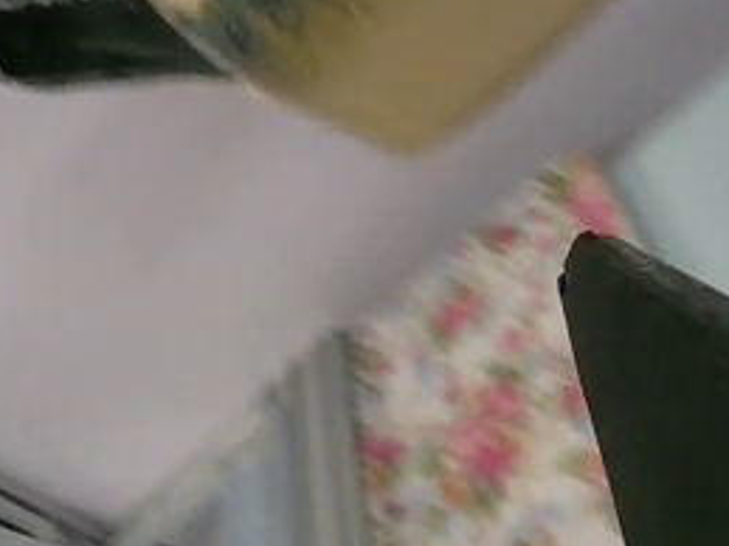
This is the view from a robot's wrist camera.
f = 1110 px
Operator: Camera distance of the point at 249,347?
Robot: That's 33.4 inches.
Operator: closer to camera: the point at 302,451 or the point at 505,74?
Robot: Looks like the point at 505,74.
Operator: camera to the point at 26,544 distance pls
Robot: I'd estimate 19.9 inches.
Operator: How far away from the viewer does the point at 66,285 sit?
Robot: 31.3 inches from the camera.
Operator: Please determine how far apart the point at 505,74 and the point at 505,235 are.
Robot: Straight line: 22.7 inches.
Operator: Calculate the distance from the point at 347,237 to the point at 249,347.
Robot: They're about 4.9 inches apart.
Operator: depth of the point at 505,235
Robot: It's roughly 28.9 inches from the lens.
